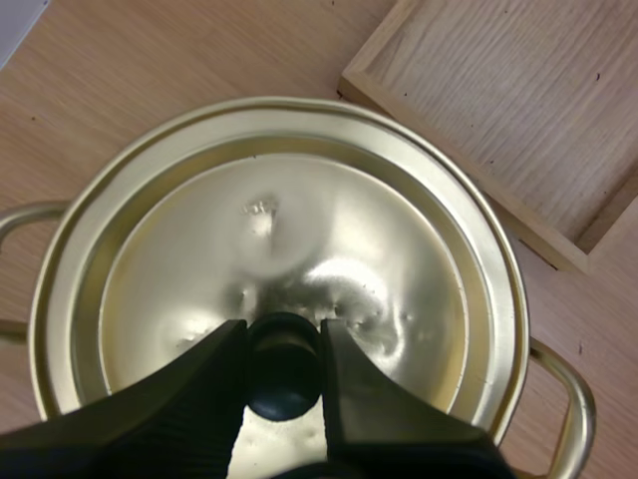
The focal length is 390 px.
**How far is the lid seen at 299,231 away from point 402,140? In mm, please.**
~48 millimeters.

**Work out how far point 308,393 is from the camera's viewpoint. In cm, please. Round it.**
~11 centimeters.

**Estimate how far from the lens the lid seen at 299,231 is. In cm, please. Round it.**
~14 centimeters.

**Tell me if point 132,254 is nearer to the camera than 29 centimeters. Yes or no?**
Yes.

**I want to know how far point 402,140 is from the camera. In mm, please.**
~133 millimeters.

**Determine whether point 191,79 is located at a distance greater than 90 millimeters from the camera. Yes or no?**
Yes.

